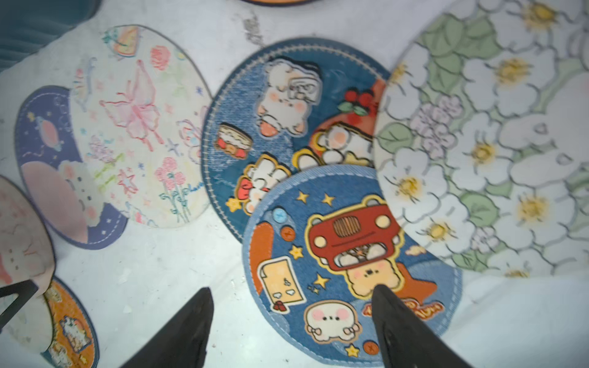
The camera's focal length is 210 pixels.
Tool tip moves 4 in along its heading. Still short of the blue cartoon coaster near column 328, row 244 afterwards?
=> no
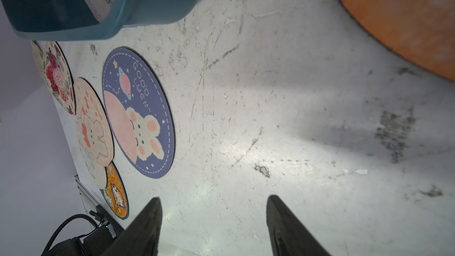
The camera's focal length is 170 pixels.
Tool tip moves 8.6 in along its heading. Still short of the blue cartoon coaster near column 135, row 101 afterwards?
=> no
